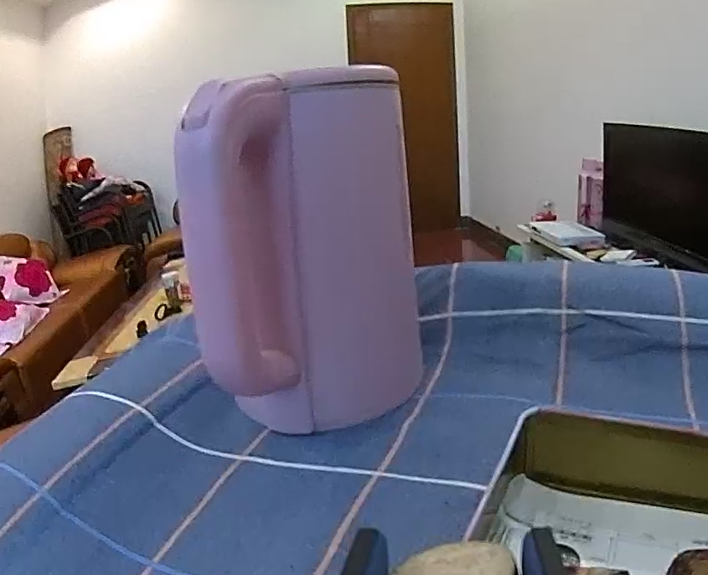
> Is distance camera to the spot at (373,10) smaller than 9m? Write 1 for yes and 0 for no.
1
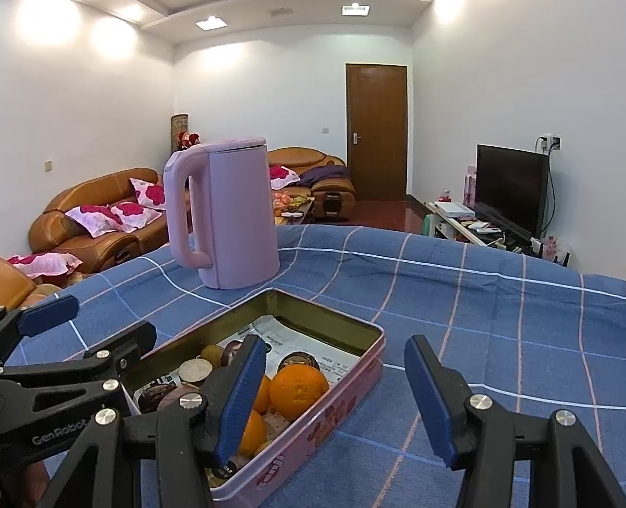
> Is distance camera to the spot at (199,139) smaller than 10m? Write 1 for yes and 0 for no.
1
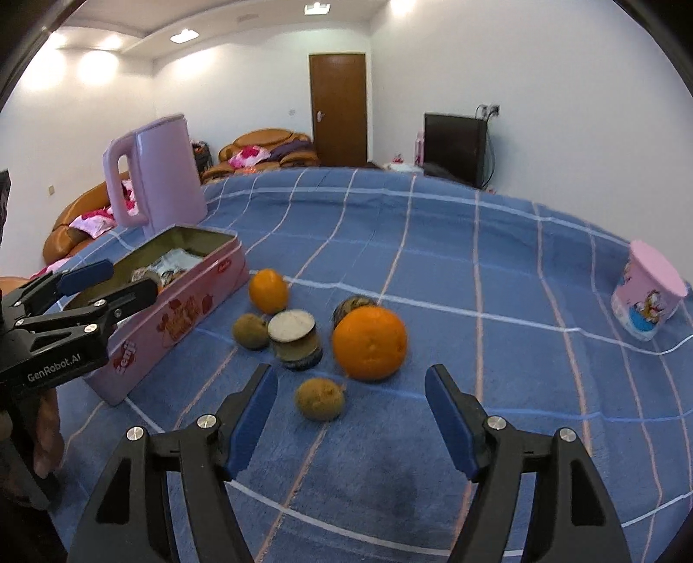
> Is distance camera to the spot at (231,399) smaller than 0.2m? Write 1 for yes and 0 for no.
1
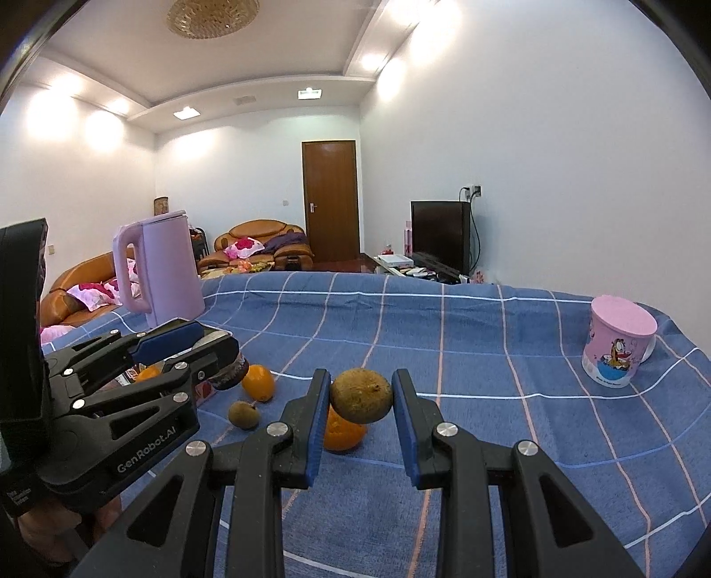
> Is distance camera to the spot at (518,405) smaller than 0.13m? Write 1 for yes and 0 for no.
0
